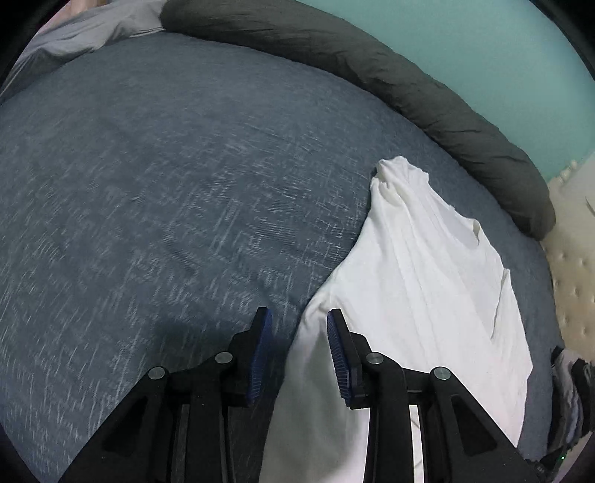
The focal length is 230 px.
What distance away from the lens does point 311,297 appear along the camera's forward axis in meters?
0.146

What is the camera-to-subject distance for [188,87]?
222mm

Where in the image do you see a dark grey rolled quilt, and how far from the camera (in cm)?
(409, 86), 43.5 cm

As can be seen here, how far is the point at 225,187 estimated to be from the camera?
0.165 meters

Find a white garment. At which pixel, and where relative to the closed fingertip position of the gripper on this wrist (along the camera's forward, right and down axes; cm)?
(428,279), offset (5.1, 11.7, -0.7)

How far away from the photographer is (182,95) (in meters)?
0.207

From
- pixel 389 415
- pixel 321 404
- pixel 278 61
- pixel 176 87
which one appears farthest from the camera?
pixel 278 61

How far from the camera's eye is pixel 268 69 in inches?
13.40

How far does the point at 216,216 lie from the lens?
150 mm

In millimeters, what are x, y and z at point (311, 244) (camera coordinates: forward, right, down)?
(169, 9, -3)

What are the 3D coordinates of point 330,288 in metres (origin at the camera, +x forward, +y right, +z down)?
(0.147, 0.020, 0.026)

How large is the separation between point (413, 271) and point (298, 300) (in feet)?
0.347

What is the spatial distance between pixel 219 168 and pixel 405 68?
62.3 cm

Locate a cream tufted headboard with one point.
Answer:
(573, 268)

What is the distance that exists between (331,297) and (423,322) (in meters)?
0.084

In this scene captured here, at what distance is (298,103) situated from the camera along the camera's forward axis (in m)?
0.292

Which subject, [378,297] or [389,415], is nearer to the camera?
[389,415]

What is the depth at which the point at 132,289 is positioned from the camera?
0.103m

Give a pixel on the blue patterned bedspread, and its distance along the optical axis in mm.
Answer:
[167,204], 138 mm

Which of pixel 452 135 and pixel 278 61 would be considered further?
pixel 452 135

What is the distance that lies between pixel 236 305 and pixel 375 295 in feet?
0.312
